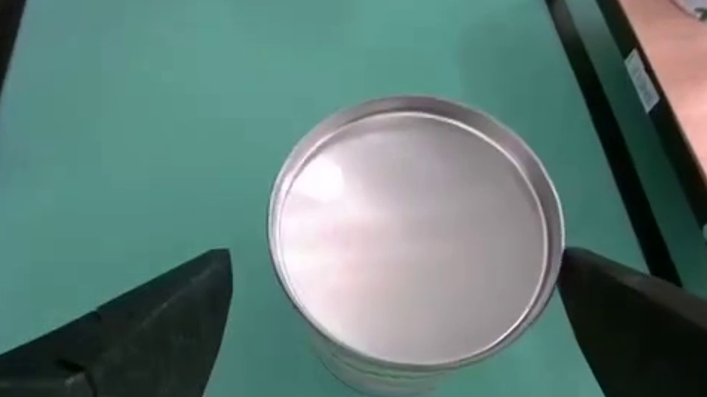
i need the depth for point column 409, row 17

It's 26.7 cm away.

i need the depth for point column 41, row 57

It's 25.9 cm away.

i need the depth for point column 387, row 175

It's 11.9 cm away.

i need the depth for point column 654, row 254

It's 20.6 cm away.

